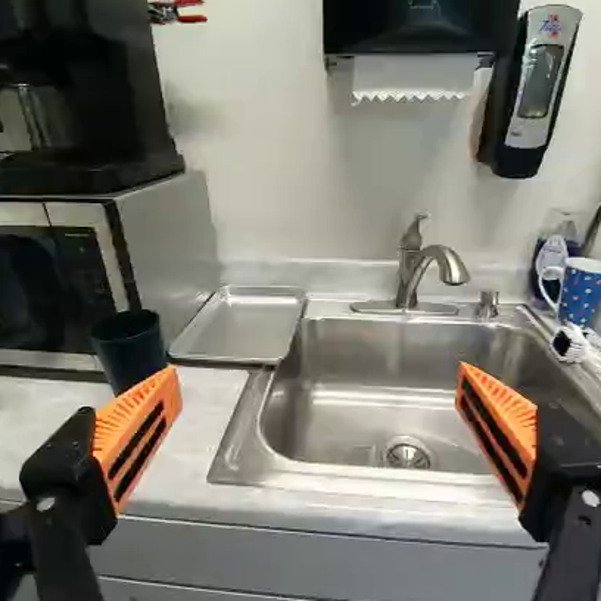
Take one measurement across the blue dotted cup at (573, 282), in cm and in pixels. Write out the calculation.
Physical size ≈ 13.8 cm
Endpoints: (558, 317), (585, 258)
Size in pixels = √((585 − 558)² + (317 − 258)²) = 65 px
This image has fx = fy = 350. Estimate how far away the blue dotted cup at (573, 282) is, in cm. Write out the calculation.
Distance from the camera = focal length × physical size / size in pixels = 350 × 13.8 / 65 = 74.3 cm
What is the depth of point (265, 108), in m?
0.799
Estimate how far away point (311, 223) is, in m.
0.903
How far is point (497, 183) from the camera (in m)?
0.821
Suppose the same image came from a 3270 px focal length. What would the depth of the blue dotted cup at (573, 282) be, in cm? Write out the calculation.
Distance from the camera = focal length × physical size / size in pixels = 3270 × 13.8 / 65 = 694.2 cm
